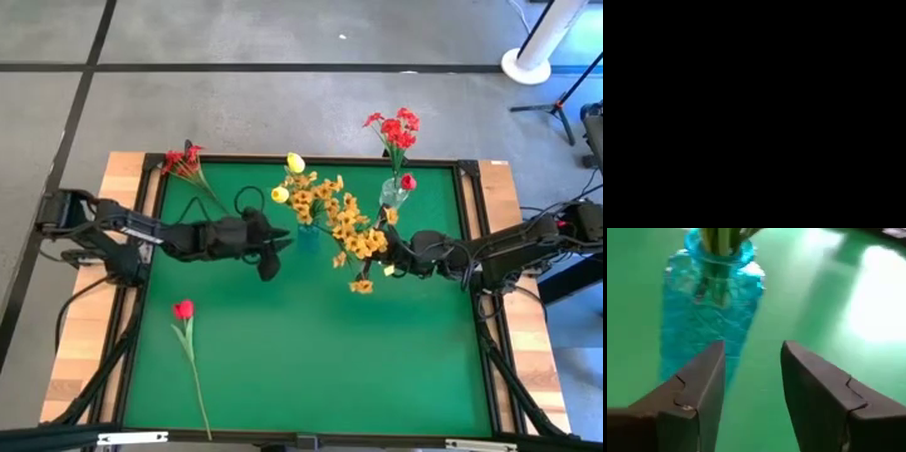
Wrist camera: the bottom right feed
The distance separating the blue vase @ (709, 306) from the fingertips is five centimetres.
